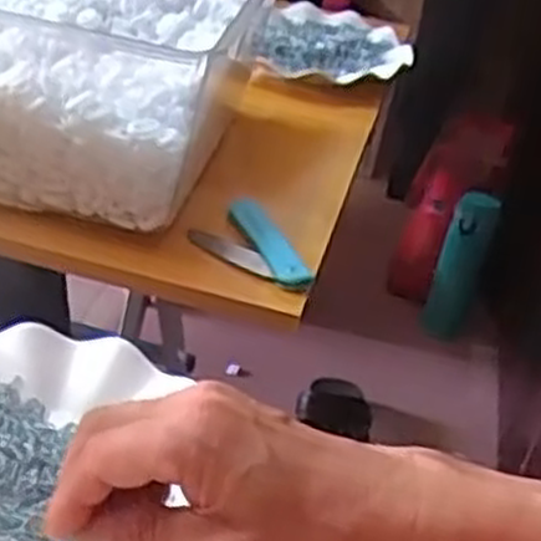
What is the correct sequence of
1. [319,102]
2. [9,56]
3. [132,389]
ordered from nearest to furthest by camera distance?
[132,389], [9,56], [319,102]

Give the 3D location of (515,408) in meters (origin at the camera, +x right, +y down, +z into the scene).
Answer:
(0.358, 0.206, 1.492)

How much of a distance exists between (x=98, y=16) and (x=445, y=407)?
930 mm

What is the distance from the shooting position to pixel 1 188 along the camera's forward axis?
0.633m

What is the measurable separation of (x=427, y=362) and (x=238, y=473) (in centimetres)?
116.2

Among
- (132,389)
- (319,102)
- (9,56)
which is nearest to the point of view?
(132,389)

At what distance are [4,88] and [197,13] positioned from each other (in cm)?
22.7

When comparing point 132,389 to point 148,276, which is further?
point 148,276

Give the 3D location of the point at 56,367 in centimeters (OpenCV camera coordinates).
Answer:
(-10.9, 4.9, 48.8)

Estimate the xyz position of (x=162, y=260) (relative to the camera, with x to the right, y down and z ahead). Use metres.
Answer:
(-0.070, -0.006, 0.625)

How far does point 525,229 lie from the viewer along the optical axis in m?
1.484

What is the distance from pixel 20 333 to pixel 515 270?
1125 mm

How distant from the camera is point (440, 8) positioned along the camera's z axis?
153.2 centimetres

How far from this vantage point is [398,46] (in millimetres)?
974

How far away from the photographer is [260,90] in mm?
875

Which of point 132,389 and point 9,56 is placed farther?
point 9,56

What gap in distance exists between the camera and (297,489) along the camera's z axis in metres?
0.347

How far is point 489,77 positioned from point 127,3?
0.989 meters

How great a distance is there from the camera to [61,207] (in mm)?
632

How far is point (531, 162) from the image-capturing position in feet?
4.694

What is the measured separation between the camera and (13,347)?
1.609ft

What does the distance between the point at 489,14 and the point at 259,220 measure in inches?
39.48
